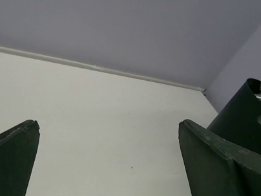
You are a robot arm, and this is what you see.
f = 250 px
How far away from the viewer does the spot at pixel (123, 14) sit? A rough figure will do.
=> about 787 mm
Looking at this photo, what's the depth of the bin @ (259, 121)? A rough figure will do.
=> about 598 mm
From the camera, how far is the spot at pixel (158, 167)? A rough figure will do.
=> about 639 mm
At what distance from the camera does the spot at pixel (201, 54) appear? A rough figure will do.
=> about 1016 mm
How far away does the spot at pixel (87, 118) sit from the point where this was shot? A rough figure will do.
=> about 652 mm
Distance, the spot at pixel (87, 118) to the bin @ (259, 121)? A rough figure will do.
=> about 416 mm
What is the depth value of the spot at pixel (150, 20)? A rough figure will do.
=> about 836 mm
